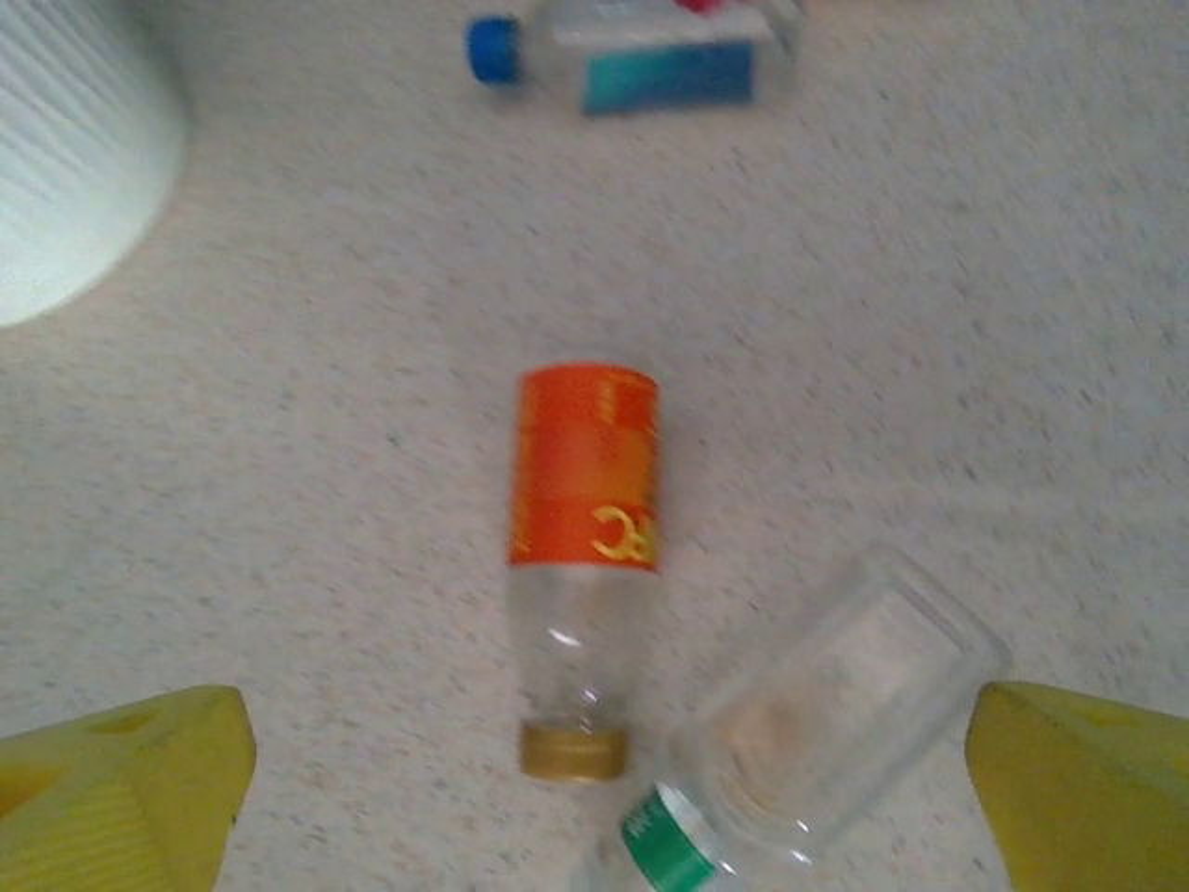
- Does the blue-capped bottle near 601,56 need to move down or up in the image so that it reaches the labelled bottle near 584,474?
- Down.
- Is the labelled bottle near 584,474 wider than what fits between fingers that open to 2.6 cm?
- Yes.
